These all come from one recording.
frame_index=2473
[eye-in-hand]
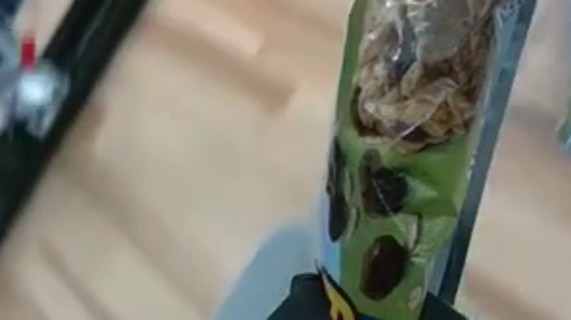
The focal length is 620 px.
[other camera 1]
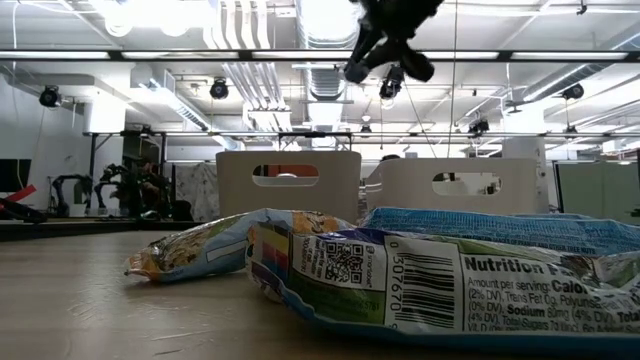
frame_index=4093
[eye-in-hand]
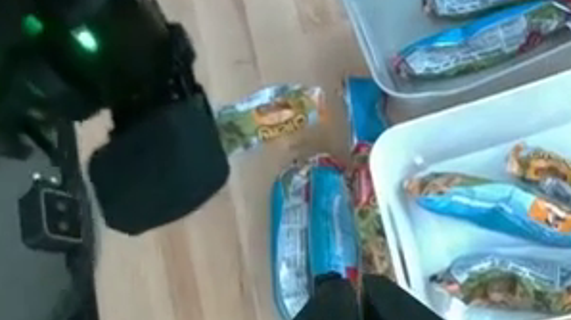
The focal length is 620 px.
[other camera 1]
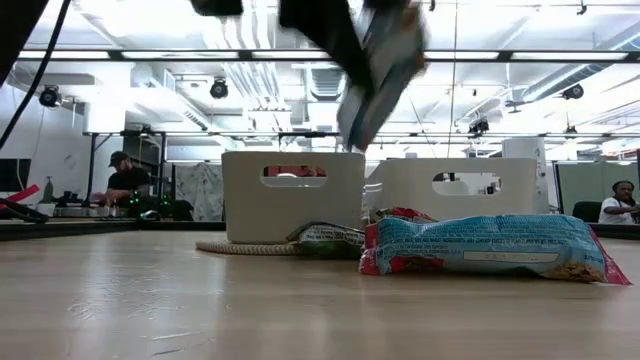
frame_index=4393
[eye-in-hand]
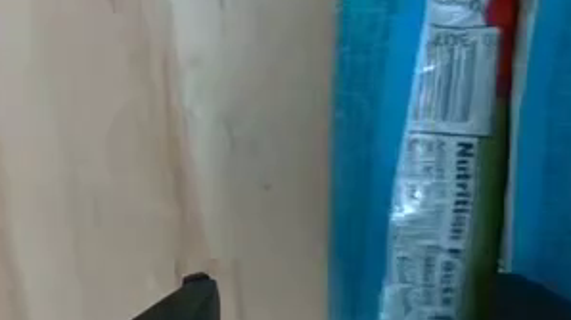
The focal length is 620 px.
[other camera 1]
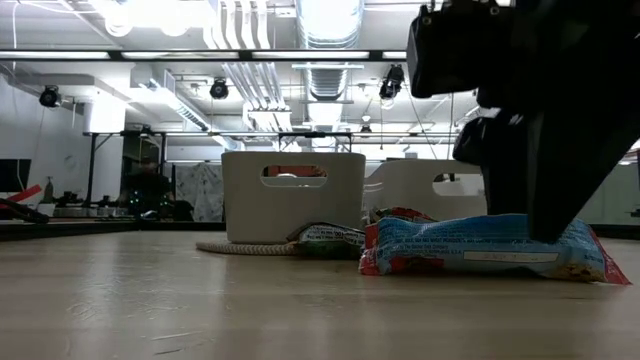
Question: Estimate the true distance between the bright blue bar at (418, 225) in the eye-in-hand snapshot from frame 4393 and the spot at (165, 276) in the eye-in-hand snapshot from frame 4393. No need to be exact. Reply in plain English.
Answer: Somewhere around 58 mm.

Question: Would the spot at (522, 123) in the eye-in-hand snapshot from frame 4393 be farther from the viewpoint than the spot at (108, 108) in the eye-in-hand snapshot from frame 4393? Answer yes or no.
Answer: No.

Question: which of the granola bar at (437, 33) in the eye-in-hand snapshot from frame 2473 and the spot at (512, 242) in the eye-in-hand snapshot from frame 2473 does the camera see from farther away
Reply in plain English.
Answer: Farther: the spot at (512, 242) in the eye-in-hand snapshot from frame 2473

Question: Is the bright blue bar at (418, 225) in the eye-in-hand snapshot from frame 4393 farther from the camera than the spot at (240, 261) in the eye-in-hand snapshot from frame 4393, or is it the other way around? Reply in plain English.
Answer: The farther one is the spot at (240, 261) in the eye-in-hand snapshot from frame 4393.

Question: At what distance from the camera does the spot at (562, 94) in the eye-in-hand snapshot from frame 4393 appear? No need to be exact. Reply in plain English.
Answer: Its depth is about 98 mm.

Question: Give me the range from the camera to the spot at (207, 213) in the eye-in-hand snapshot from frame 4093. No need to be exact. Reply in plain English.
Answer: It's 512 mm away.

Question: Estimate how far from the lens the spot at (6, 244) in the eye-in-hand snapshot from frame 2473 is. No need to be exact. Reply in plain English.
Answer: Depth: 578 mm.

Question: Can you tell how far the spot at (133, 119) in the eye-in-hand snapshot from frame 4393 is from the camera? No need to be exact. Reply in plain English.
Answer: I'd say 132 mm.

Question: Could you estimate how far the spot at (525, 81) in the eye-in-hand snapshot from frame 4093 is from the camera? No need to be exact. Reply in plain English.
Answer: The camera is 398 mm from the spot at (525, 81) in the eye-in-hand snapshot from frame 4093.

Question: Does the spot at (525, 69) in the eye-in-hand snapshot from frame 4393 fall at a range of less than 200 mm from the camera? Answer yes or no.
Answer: Yes.

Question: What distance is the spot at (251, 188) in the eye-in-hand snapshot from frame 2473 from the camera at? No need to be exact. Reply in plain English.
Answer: Roughly 446 mm.

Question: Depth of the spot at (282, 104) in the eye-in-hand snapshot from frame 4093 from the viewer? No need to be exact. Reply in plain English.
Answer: Approximately 384 mm.

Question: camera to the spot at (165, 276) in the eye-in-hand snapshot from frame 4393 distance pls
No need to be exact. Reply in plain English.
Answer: Looks like 131 mm.

